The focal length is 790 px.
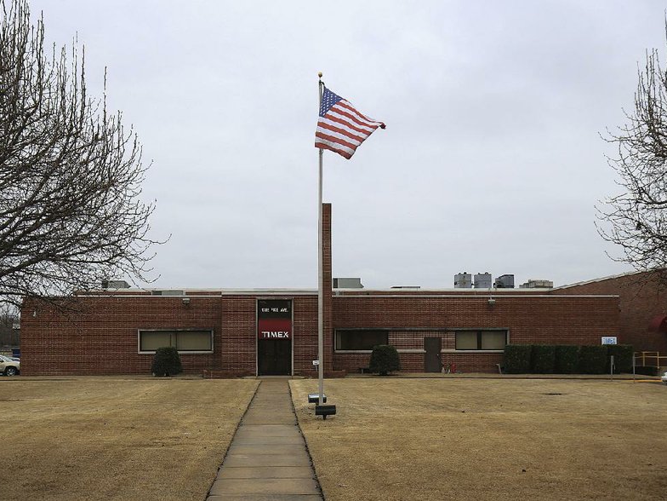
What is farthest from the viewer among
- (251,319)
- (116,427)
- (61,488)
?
(251,319)

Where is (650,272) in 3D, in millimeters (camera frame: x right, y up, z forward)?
(5470, -375, 13660)

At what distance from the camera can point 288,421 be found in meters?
21.5

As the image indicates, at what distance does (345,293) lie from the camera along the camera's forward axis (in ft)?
166

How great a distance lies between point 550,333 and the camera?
1908 inches

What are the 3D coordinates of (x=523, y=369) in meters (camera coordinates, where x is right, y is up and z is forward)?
(11.16, -6.97, 46.48)

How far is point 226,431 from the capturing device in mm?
18693

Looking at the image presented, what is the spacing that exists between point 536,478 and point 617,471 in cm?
164

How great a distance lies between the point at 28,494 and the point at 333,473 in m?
4.70

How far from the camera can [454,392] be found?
31646mm

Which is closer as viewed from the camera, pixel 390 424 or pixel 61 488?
pixel 61 488

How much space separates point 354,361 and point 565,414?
25.1 metres

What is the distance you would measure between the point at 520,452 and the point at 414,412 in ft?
26.0

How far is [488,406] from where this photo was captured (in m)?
25.6

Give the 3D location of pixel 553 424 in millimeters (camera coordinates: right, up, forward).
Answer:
(5670, -4486, 20410)

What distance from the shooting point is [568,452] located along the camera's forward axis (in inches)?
620

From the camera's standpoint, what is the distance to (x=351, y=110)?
69.4ft

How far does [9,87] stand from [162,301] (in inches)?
1462

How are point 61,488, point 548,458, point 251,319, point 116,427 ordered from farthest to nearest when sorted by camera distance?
1. point 251,319
2. point 116,427
3. point 548,458
4. point 61,488

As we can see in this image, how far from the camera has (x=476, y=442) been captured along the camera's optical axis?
1707 cm

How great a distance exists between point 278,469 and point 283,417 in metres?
9.08

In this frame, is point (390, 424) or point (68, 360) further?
point (68, 360)

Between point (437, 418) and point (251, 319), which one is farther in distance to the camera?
point (251, 319)
